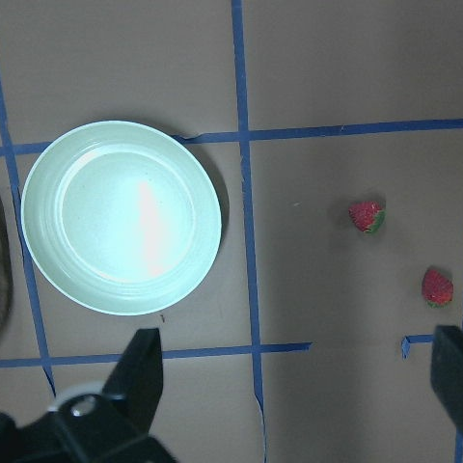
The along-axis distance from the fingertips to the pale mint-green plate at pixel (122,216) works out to 0.308 m.
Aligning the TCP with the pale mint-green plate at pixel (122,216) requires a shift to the left.
